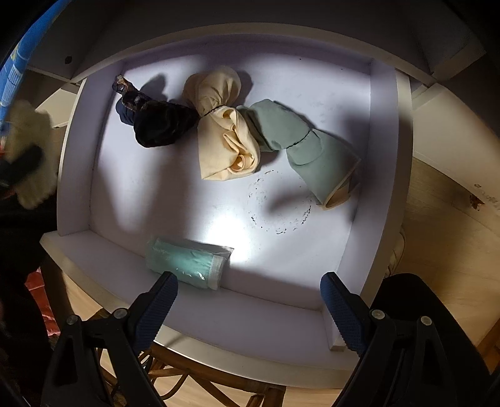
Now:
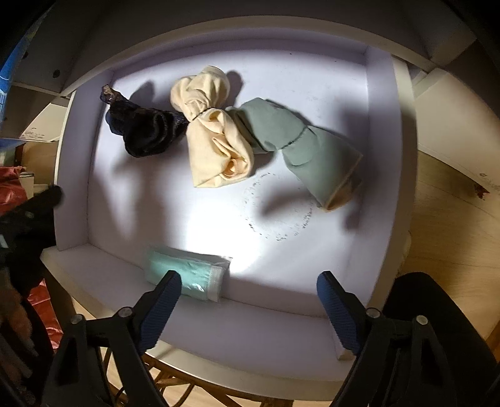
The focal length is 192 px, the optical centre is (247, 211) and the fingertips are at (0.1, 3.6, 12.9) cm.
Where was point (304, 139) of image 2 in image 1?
[308, 141]
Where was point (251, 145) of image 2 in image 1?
[259, 143]
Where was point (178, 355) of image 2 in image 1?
[185, 342]
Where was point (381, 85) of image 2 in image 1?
[383, 96]
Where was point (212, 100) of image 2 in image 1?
[224, 98]
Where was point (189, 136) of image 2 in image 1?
[200, 130]
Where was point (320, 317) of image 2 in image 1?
[315, 310]
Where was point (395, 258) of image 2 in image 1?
[386, 256]
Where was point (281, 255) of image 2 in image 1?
[280, 248]
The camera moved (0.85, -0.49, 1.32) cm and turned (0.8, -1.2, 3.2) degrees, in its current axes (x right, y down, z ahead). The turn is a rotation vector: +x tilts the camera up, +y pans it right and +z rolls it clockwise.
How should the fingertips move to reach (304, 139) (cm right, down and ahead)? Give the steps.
In image 1: (308, 141)
Lens distortion: small
Without the rotation = (308, 141) rotated by (-0.8, 1.2, -3.2) degrees = (308, 140)
Shift in x = 308 − 304 = 4 px, too small to triangulate
Estimated depth ≈ 17.0 cm
Right of the camera ≈ 5.5 cm
Down from the camera ≈ -6.9 cm
From the fingertips = (right, down, depth) − fingertips = (5.5, -6.9, 17.0) − (0.1, 3.6, 12.9) = (5.4, -10.5, 4.1) cm
Between the fingers? no
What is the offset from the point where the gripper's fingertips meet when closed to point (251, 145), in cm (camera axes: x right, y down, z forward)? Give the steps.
In image 1: (259, 143)
Lens distortion: small
Without the rotation = (259, 143) rotated by (-0.8, 1.2, -3.2) degrees = (259, 145)
Shift in x = 259 − 251 = 8 px, too small to triangulate
Estimated depth ≈ 18.3 cm
Right of the camera ≈ 0.5 cm
Down from the camera ≈ -6.6 cm
From the fingertips = (right, down, depth) − fingertips = (0.5, -6.6, 18.3) − (0.1, 3.6, 12.9) = (0.4, -10.2, 5.4) cm
Between the fingers? no
